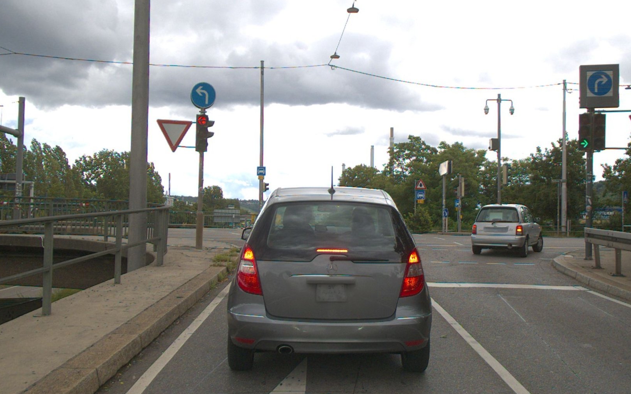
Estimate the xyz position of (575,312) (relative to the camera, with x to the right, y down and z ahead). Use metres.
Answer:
(3.50, 1.49, 8.38)

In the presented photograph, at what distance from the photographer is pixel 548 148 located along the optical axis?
50391 mm

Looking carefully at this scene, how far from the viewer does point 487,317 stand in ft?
26.3

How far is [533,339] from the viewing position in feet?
22.4

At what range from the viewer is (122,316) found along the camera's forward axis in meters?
6.73

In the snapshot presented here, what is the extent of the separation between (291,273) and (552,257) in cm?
1426

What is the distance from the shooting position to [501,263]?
50.2 feet

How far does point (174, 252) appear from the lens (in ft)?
46.8

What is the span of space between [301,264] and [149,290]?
429 cm

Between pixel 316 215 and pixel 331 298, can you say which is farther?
pixel 316 215

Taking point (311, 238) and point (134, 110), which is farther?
point (134, 110)

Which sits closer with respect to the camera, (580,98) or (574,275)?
(574,275)

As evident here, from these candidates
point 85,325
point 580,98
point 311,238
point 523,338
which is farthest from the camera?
point 580,98

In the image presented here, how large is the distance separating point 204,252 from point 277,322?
999 centimetres

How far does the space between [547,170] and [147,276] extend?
46025mm

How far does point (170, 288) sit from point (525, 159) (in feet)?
180

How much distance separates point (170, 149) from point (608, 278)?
31.7 feet

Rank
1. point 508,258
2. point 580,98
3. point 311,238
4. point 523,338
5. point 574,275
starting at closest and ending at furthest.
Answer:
point 311,238, point 523,338, point 574,275, point 580,98, point 508,258

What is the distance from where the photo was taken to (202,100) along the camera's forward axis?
15.4 m

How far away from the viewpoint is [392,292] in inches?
201

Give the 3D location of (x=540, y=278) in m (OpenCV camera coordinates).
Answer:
(4.44, 1.53, 12.26)

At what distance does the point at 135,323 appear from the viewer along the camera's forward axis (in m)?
6.45

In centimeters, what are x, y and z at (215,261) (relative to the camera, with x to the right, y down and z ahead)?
(-198, 123, 1261)
